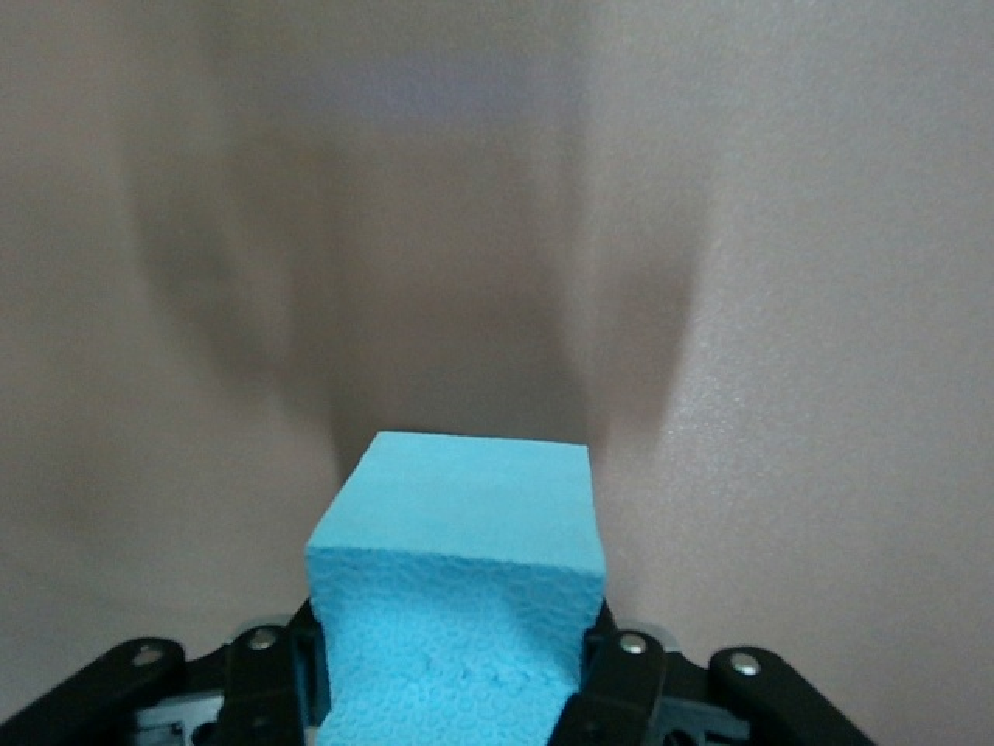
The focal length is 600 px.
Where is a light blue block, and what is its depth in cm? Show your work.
Pixel: (457, 558)
Edges: (311, 589), (603, 589)
Size in the image = 603 − 311 = 292 px
Real size ≈ 5.6 cm
Distance from the camera = focal length × real size / size in the image = 600 × 5.6 / 292 = 11.5 cm
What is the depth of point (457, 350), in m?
0.161
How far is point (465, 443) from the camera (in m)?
0.161
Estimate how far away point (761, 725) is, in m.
0.094
